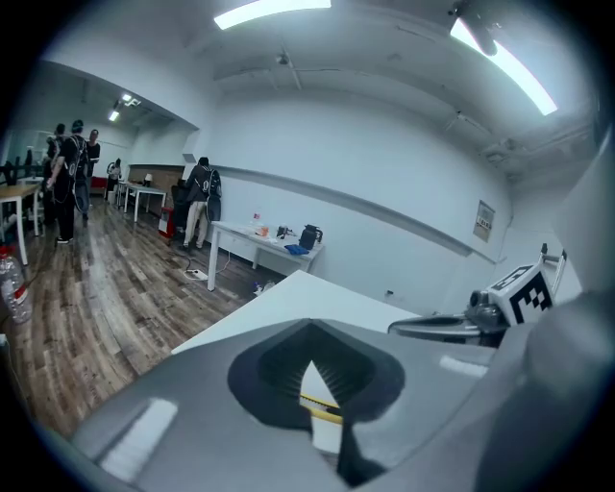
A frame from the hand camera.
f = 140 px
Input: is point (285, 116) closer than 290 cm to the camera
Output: Yes.
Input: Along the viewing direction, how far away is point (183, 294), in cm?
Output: 109.4 cm.
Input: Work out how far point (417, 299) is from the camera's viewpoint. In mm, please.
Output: 1790 mm.
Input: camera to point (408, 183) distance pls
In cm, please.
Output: 152.9 cm.
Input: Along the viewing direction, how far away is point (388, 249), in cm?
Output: 178.0 cm.
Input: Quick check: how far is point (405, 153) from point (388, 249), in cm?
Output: 128.4 cm.
